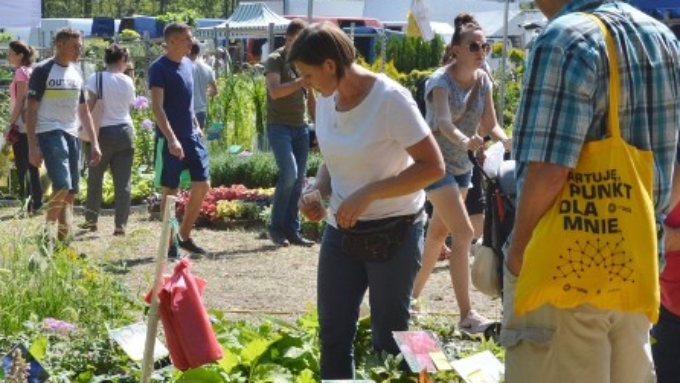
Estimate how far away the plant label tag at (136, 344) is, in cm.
478.1
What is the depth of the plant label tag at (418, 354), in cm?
493.4
